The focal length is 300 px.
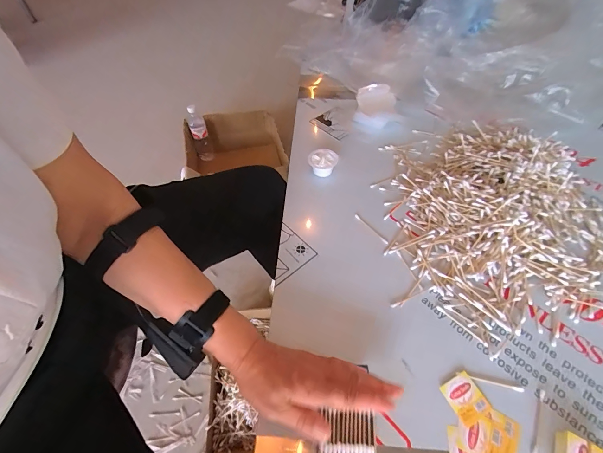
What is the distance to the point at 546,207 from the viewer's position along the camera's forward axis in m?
0.462

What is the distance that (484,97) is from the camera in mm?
659

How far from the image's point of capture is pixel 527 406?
0.328 meters

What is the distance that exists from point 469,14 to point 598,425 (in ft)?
2.733

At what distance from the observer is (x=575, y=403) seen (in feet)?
1.083

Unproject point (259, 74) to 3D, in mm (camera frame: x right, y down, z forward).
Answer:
(-165, -598, 1187)

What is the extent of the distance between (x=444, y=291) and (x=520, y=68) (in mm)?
554

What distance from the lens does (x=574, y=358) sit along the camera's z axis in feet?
1.175

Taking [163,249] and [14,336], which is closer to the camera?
[14,336]

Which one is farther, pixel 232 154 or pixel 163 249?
pixel 232 154

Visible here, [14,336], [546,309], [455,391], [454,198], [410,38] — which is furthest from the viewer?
[410,38]

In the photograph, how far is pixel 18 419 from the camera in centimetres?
29.0

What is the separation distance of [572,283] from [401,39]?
2.102 ft

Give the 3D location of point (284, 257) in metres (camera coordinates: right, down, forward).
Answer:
(-0.025, 0.047, 0.450)

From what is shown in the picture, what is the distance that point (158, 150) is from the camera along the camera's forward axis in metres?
1.187

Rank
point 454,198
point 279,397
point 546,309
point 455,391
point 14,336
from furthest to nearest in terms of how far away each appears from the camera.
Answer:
point 454,198
point 546,309
point 455,391
point 279,397
point 14,336

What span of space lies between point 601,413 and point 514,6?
2.649 feet

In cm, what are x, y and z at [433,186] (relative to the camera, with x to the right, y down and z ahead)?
(21.6, -6.5, 49.3)

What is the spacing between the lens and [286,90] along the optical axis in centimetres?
117.9

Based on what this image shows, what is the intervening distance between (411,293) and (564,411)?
0.193m

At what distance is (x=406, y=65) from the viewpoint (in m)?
0.652

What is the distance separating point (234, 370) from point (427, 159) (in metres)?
0.490

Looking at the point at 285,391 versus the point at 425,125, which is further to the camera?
the point at 425,125
